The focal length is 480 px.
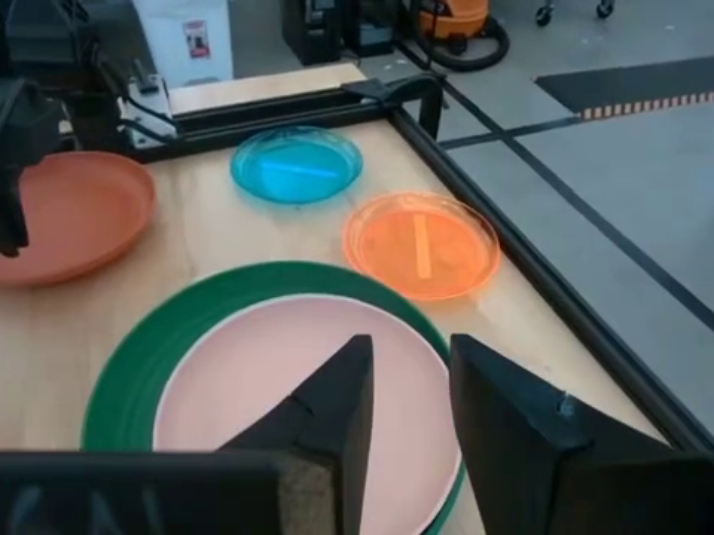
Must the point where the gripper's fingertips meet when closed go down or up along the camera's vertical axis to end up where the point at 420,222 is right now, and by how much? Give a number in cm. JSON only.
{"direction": "up", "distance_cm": 6.8}

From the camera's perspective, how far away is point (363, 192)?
55.5 centimetres

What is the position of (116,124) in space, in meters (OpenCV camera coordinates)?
(-0.273, -0.163, 0.550)

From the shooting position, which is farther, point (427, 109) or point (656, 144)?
point (656, 144)

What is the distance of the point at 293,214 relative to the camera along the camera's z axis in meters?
0.525

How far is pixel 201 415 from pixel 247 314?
78mm

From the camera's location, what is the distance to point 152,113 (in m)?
0.592

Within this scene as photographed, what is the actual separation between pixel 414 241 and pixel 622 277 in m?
1.389

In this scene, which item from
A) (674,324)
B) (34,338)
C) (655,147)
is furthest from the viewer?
(655,147)

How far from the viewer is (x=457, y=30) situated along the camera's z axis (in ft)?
9.014

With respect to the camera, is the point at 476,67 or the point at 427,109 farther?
the point at 476,67

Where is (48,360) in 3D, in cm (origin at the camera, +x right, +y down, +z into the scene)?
(-24.9, 7.5, 38.8)

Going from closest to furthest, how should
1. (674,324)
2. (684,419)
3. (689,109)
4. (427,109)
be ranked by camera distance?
(684,419) < (427,109) < (674,324) < (689,109)

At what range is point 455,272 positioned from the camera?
1.539ft

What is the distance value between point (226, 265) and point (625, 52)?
321.1cm

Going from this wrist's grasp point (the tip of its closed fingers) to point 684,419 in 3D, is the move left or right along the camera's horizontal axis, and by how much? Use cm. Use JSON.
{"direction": "right", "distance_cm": 22.8}

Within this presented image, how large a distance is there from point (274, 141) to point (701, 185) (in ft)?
6.790

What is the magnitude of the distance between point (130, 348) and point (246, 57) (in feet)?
8.504

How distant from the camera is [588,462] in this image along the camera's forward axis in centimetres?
5.4

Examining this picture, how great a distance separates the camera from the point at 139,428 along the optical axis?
0.324m

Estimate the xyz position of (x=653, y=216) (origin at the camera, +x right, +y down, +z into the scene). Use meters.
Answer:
(1.144, -0.198, 1.837)

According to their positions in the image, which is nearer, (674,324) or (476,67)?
(674,324)

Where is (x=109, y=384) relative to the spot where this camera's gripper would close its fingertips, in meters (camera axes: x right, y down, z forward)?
(-0.179, 0.060, 0.217)

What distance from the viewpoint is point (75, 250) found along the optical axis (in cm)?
47.2

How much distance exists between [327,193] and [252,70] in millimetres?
2228

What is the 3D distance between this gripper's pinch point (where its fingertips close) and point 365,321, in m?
0.264

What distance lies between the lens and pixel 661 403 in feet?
1.173
